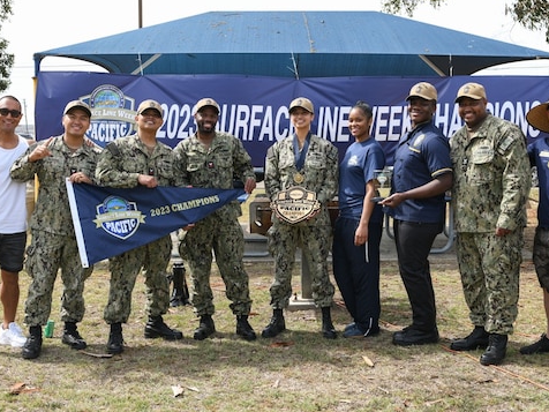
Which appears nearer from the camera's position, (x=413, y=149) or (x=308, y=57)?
(x=413, y=149)

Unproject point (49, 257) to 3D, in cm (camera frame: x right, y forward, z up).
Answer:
(-156, 463, -36)

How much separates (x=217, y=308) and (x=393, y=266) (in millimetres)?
2932

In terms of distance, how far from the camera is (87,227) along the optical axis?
4.62 m

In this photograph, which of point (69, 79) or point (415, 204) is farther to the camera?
point (69, 79)

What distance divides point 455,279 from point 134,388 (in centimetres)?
440

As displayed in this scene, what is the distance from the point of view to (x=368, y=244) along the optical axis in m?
5.01

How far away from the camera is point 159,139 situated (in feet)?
25.7

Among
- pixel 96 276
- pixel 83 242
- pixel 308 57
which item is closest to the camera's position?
pixel 83 242

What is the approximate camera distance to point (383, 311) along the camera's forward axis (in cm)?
611

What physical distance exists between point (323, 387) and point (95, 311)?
276 centimetres

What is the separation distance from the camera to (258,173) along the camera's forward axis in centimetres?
774

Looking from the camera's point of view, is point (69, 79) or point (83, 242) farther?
point (69, 79)

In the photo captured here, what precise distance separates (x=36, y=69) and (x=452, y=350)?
233 inches

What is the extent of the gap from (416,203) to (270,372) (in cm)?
153

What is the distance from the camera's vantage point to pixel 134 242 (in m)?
4.75

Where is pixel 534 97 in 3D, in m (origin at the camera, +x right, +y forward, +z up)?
(3.11, 7.88, 1.30)

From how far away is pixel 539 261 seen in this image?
14.7 ft

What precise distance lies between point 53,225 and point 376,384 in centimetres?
242

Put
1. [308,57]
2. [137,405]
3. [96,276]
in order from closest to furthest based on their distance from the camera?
1. [137,405]
2. [96,276]
3. [308,57]

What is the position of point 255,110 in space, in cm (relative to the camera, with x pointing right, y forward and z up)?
(-23, 794, 115)

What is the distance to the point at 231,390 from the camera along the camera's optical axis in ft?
13.4

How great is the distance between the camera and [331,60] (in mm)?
9422
